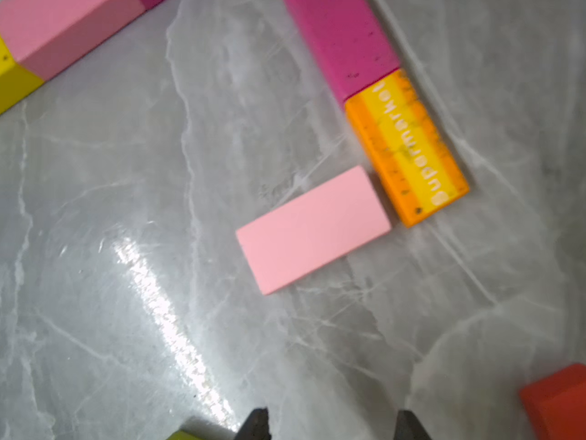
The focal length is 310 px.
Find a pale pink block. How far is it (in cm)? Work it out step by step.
Position in the image: (324, 224)
Opposite edges: (249, 264), (377, 196)
Span in pixels = sqrt((377 - 249)^2 + (264 - 196)^2) = 145 px
Real span: about 6.0 cm
Depth = focal length * real span / span in pixels = 310 * 6.0 / 145 = 12.8 cm
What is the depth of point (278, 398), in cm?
14.0
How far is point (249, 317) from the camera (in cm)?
14.2
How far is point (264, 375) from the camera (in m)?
0.141
